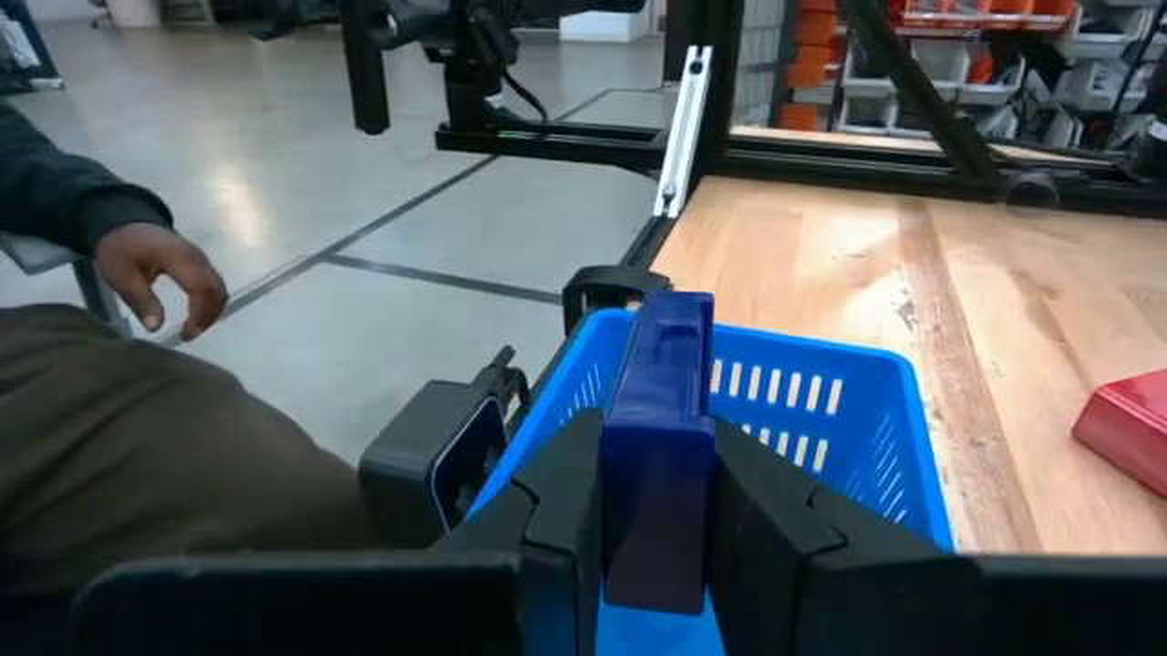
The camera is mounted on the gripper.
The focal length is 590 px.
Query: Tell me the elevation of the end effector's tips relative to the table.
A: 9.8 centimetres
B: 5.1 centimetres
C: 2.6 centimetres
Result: A
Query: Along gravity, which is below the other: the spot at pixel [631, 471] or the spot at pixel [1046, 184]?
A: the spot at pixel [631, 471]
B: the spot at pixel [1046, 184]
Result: B
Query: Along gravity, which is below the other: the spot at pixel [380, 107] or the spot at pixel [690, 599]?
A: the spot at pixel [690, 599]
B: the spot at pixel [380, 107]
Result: B
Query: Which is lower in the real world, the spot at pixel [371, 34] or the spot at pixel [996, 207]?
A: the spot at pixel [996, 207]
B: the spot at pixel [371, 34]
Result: A
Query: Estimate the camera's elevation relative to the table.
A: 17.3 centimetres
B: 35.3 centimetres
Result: A
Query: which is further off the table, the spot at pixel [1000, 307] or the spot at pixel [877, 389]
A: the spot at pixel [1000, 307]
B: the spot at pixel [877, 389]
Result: B
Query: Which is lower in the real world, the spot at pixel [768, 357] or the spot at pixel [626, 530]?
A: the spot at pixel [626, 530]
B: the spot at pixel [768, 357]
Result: B
